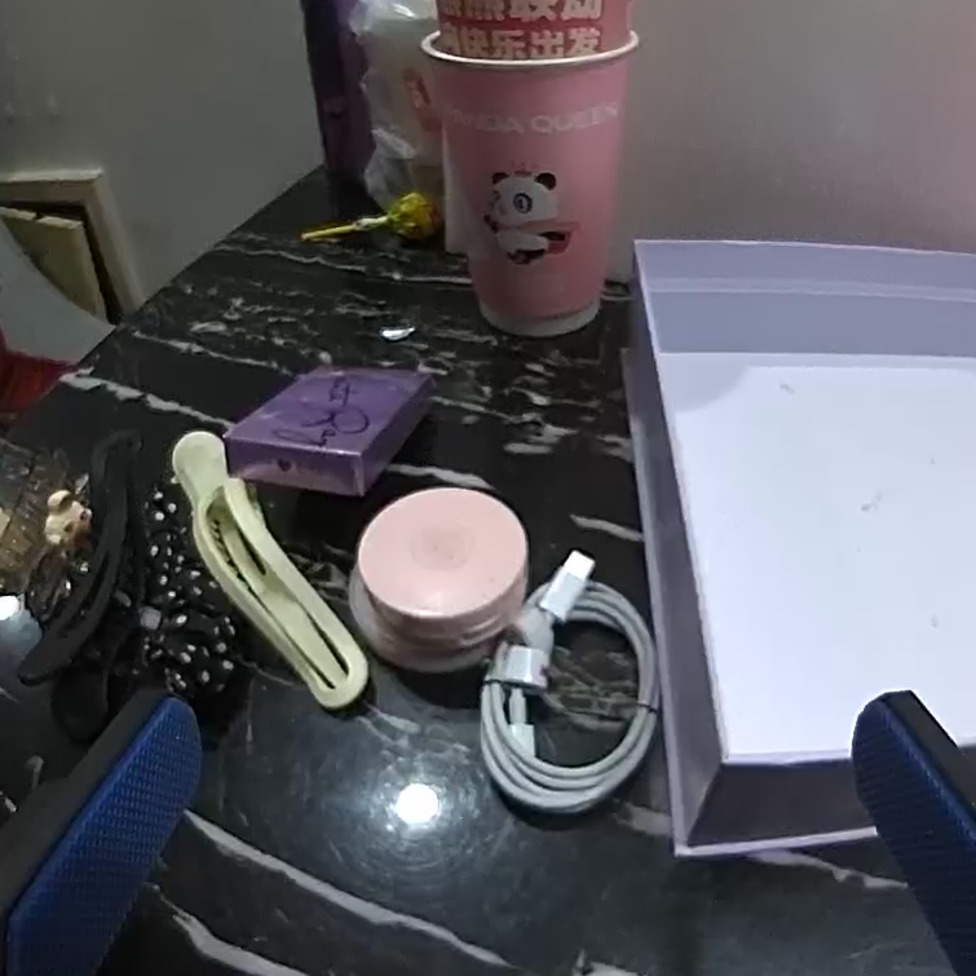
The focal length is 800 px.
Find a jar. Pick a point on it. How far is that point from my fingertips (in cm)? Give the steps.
Where the fingertips would meet: pixel (534, 677), depth ≈ 12.9 cm
Jar: pixel (441, 573), depth ≈ 22.5 cm
Forward = object depth - fingertip depth = 22.5 - 12.9 = 9.6 cm
Right of the fingertips ≈ -2.6 cm
Down from the fingertips ≈ -0.4 cm
Distance = √(forward² + right² + down²) = √(9.6² + (-2.6)² + (-0.4)²) = 10.0 cm
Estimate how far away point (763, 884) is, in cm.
18.5
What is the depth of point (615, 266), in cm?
39.0
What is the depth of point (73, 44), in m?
0.708
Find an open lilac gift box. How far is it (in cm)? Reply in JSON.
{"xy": [919, 508], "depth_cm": 27.4}
